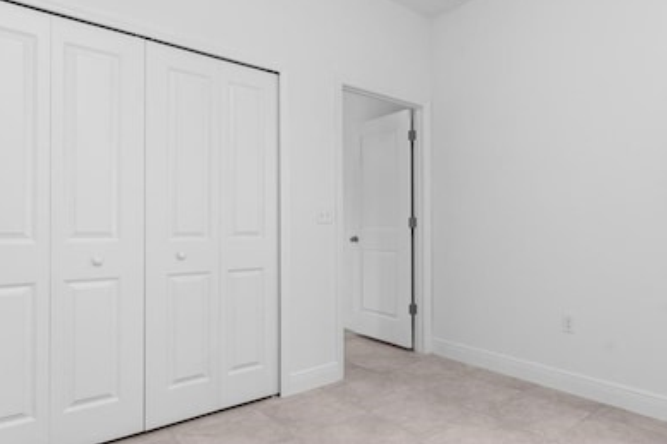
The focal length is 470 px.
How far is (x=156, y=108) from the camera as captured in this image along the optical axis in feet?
9.03

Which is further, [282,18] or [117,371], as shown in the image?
[282,18]

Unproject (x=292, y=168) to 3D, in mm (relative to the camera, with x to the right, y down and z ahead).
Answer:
(-250, -350, 3223)

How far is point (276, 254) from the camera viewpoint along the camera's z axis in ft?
10.4

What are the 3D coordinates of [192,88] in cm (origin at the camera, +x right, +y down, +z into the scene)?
(-78, -76, 287)

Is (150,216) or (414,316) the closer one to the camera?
(150,216)

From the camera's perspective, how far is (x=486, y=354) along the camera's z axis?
3.50 metres

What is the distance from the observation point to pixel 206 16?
293cm

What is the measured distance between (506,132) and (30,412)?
10.6ft

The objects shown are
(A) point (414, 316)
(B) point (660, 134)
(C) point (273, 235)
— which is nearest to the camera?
(B) point (660, 134)

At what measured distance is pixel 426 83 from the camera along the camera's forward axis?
402 centimetres

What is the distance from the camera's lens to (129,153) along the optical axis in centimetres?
267

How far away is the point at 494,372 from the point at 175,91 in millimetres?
2857

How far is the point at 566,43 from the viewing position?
298 cm

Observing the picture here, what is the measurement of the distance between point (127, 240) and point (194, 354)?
743 millimetres

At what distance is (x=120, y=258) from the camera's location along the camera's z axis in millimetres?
2635

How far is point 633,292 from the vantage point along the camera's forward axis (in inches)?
102

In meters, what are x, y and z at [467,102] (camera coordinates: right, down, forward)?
(1.09, -0.97, 3.70)

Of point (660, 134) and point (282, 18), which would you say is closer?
point (660, 134)

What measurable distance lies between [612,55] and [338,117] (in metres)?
1.85

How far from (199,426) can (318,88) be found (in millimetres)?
2246

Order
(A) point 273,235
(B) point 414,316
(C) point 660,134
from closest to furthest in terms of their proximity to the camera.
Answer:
(C) point 660,134
(A) point 273,235
(B) point 414,316

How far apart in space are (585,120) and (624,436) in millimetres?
1890
